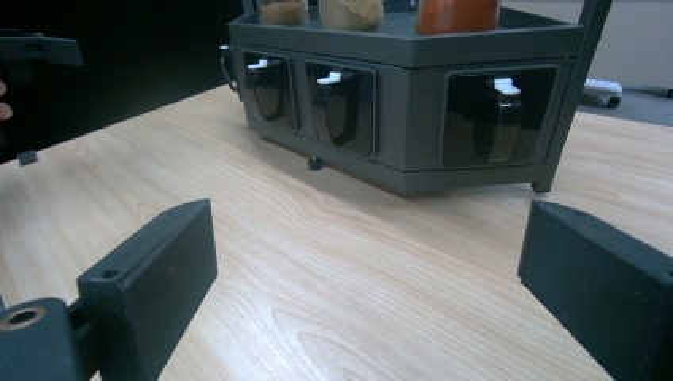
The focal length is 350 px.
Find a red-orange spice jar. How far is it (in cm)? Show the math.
Position in the image: (446, 16)
Edges: (418, 17), (497, 17)
Size in pixels = 497 − 418 = 79 px
Actual size ≈ 6.2 cm
Depth = focal length × actual size ÷ size in pixels = 350 × 6.2 ÷ 79 = 27.5 cm
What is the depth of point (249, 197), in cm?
37.8
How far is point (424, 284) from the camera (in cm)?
25.9
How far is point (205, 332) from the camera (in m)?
0.24
